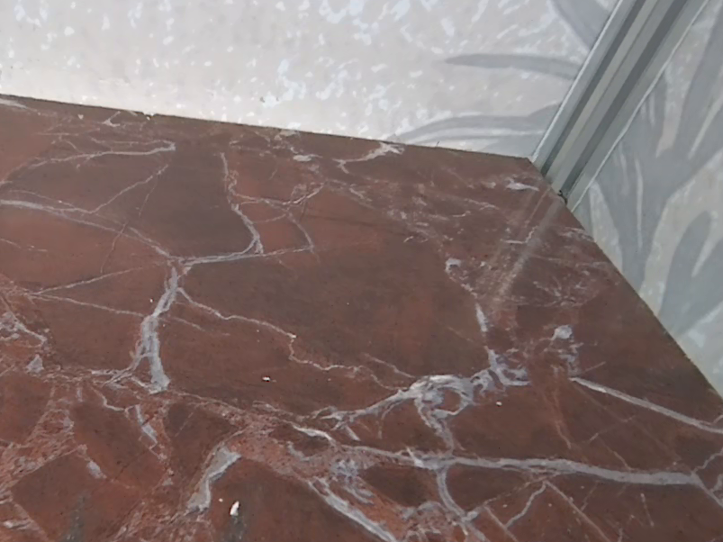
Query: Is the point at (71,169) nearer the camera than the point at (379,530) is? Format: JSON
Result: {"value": false}
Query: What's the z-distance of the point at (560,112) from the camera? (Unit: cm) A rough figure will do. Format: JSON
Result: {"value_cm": 52}
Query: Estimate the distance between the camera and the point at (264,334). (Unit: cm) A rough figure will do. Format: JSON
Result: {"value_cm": 27}
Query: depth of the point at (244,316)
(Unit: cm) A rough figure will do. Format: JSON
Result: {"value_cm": 28}
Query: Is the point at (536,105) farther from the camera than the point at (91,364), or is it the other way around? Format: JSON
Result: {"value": "point at (536,105)"}
